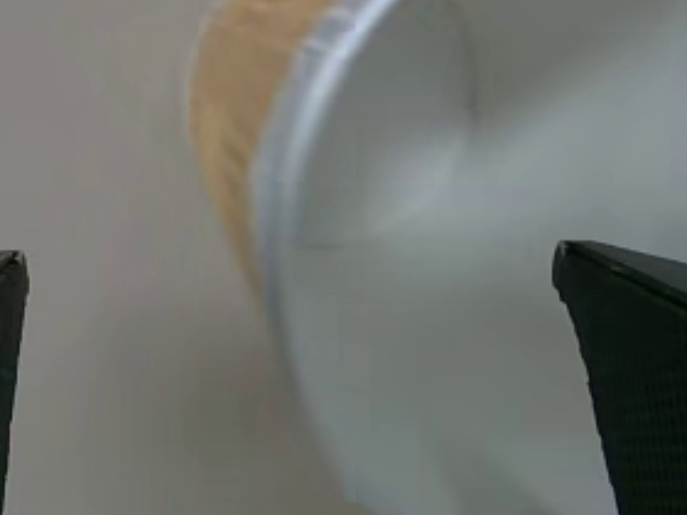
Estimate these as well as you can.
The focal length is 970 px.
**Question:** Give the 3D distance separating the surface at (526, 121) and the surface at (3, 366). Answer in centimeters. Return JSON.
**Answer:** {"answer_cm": 11.2}

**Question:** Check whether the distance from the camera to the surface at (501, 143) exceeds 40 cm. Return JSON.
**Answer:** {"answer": false}

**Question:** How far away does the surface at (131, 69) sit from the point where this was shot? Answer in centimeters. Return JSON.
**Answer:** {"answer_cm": 17.7}

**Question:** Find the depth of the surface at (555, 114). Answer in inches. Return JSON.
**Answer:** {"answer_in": 6.5}

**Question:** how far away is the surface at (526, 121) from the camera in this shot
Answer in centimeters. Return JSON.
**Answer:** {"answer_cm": 17.7}

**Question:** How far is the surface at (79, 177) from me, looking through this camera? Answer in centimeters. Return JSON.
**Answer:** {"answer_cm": 17.7}

